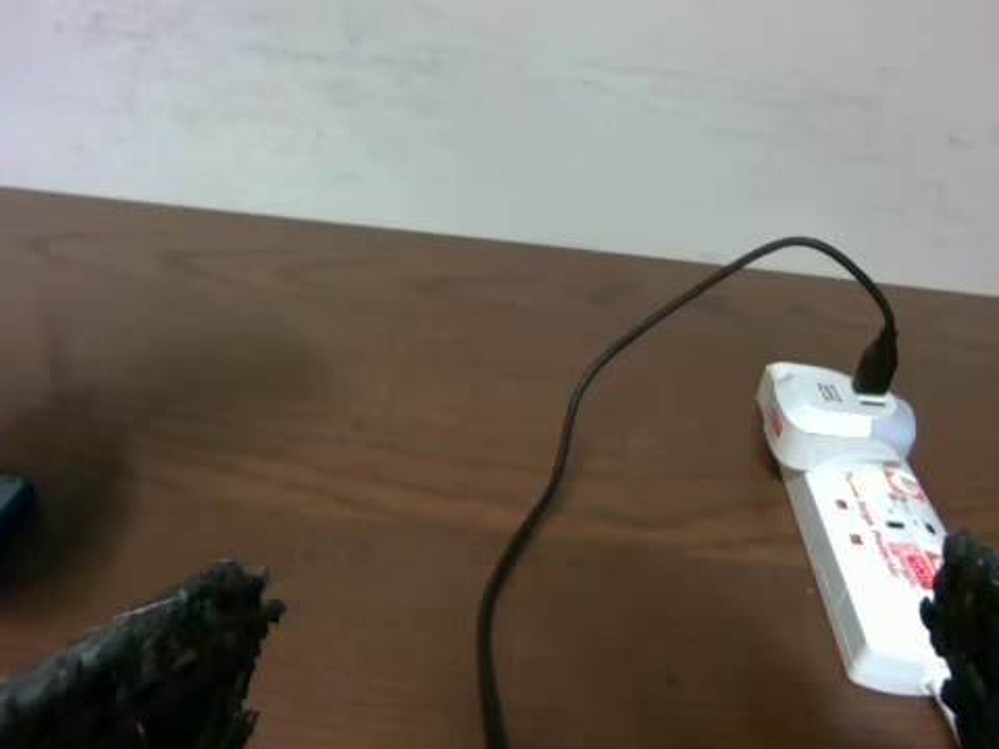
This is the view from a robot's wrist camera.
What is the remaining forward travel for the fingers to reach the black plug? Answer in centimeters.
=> about 26.8 cm
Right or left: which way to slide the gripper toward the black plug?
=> right
